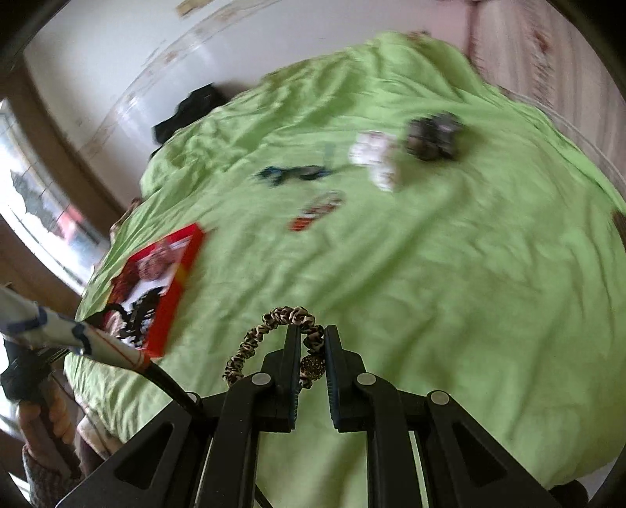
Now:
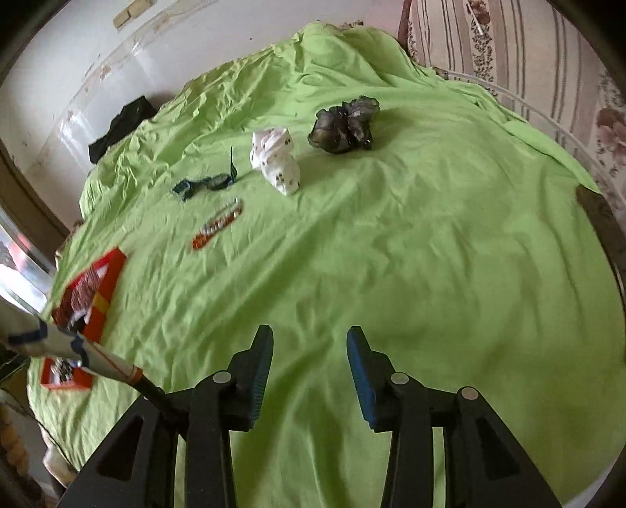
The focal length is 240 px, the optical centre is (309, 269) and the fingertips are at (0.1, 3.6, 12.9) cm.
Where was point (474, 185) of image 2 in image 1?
[538, 201]
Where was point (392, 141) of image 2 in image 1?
[470, 155]
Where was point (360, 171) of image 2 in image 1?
[448, 179]
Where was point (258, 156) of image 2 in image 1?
[365, 154]
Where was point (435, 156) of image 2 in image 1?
[507, 173]
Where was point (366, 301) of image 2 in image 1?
[465, 284]
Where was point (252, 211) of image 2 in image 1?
[354, 202]
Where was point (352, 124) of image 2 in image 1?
[440, 136]
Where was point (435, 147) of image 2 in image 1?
[506, 165]
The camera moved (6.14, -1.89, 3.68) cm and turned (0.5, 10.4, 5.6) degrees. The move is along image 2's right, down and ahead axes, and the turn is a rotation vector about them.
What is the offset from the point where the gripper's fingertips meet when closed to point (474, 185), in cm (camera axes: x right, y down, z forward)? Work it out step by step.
Same point in image 1: (538, 201)
Lens distortion: too large to triangulate
Depth by eye ≈ 17.4 cm
Right of the camera ≈ 15.4 cm
Down from the camera ≈ -7.8 cm
From the fingertips = (right, down, depth) − fingertips = (15.4, -7.8, 17.4) − (0.1, 3.6, 12.9) = (15.3, -11.4, 4.5) cm
Would closing now pinch that exact spot? no
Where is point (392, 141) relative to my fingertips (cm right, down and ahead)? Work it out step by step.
Same point in image 1: (470, 155)
Lens distortion: too large to triangulate
Depth by eye ≈ 26.2 cm
Right of the camera ≈ 10.7 cm
Down from the camera ≈ -16.3 cm
From the fingertips = (right, down, depth) − fingertips = (10.7, -16.3, 26.2) − (0.1, 3.6, 12.9) = (10.6, -19.9, 13.3) cm
Would closing now pinch that exact spot? no
